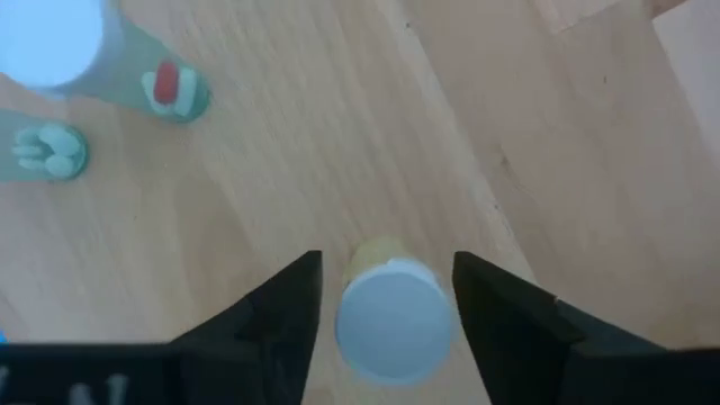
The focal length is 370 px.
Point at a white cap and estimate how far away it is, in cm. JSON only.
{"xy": [392, 317], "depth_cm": 8.1}
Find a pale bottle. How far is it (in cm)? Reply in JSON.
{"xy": [51, 45], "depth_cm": 7.7}
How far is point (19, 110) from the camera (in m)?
0.140
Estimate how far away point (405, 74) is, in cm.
13.8
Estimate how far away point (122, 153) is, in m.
0.141
